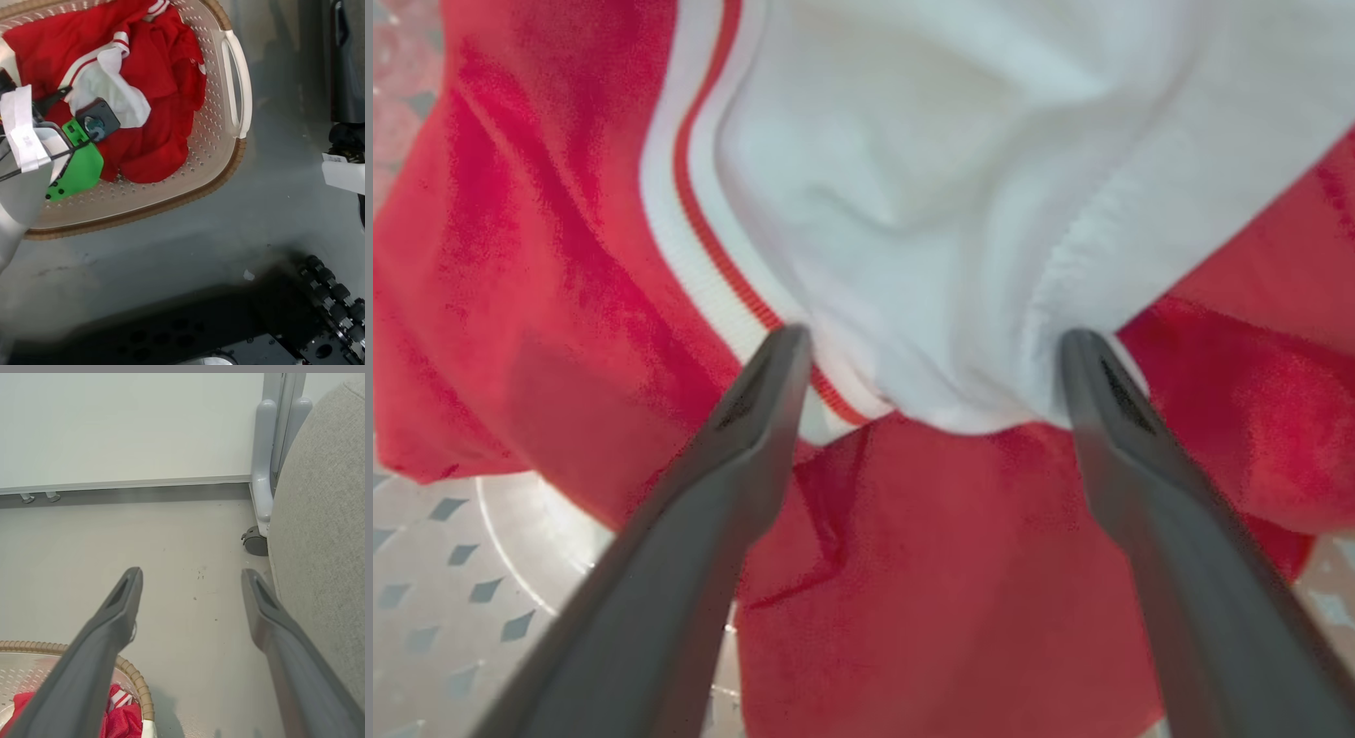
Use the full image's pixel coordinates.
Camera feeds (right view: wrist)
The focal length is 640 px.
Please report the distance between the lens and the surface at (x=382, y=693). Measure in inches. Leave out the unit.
4.7
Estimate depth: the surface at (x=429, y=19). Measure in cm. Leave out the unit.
10.0
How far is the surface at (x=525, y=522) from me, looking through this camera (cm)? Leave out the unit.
15.5
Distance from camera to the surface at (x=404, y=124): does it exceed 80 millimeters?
Yes
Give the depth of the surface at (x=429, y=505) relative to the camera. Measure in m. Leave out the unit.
0.135
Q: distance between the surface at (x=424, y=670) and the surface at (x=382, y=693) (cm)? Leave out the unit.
0.8
